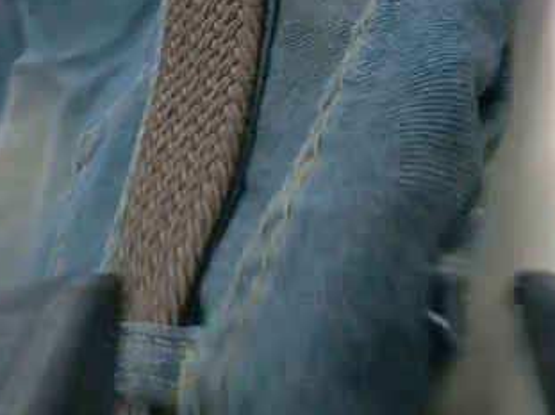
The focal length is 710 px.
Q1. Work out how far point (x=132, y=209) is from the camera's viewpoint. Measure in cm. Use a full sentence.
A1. The range from the camera to point (x=132, y=209) is 16 cm.

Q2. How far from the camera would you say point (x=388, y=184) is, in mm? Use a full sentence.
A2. Point (x=388, y=184) has a depth from the camera of 90 mm.

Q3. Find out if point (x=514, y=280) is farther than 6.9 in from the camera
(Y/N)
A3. N.

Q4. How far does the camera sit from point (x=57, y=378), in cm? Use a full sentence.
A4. Point (x=57, y=378) lies at roughly 7 cm from the camera.

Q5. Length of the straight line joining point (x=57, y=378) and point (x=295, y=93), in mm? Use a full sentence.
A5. The distance of point (x=57, y=378) from point (x=295, y=93) is about 93 mm.

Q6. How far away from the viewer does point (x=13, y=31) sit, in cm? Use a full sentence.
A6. The depth of point (x=13, y=31) is 34 cm.

